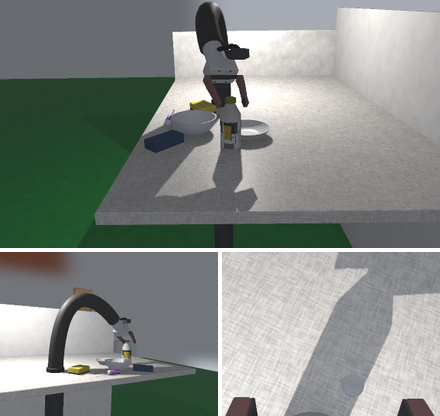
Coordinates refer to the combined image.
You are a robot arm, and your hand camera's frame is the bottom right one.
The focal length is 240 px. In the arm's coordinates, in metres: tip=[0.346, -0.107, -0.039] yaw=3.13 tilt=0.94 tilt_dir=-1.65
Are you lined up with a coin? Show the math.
Coin: pixel (352, 385)
Spot straight below the gripper: (319, 415)
Gap right in the picture ≈ 0.053 m
Gap up in the picture ≈ 0.037 m
Picture right, in the arm's axes = (cos(yaw), sin(yaw)) = (cos(3.13), sin(3.13)) = (-1.000, 0.012)
Picture up, in the arm's axes = (-sin(yaw), cos(yaw)) = (-0.012, -1.000)
Move = gap right * picture right + gap up * picture up = 0.053 * (-1.000, 0.012) + 0.037 * (-0.012, -1.000) = (-0.053, -0.036) m
New position = tip + move = (0.346, -0.107) + (-0.053, -0.036) = (0.293, -0.143) m
Distance to move = sqrt((-0.053)^2 + (-0.036)^2) = 0.064 m
Lined up (within 0.02 m)? 0.064 >= 0.02, so no
